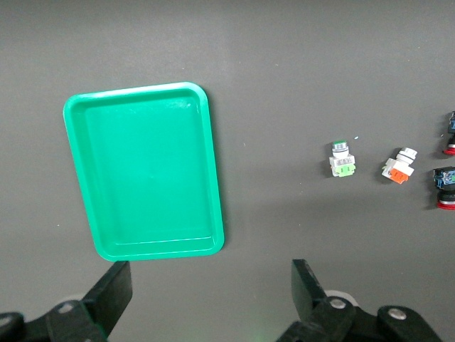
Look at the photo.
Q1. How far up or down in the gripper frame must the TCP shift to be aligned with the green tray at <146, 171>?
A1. Shift 1.4 inches up.

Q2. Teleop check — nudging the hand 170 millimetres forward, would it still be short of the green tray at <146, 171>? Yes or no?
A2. Yes

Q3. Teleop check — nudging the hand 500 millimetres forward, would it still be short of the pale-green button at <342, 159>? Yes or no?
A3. No

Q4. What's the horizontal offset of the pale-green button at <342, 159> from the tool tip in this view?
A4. For the pale-green button at <342, 159>: 8.3 inches right.

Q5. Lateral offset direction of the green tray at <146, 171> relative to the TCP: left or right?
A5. Hmm, left.

